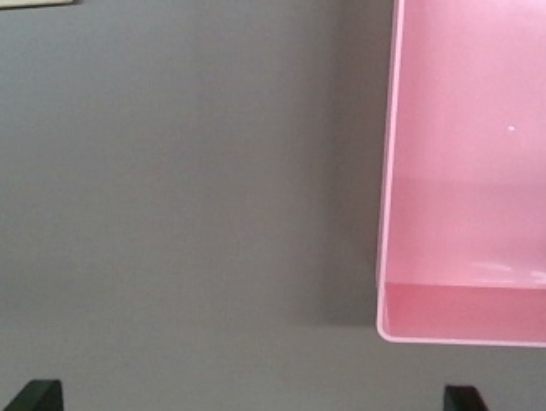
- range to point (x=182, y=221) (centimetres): 61.2
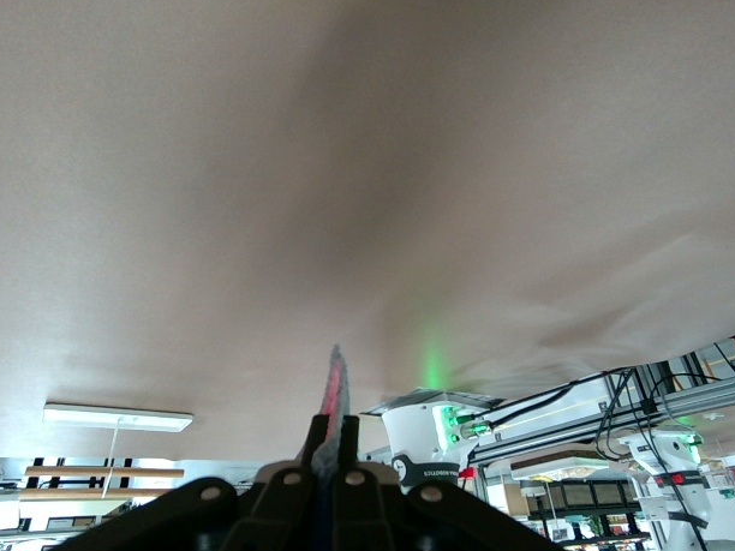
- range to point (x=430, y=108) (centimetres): 28.7
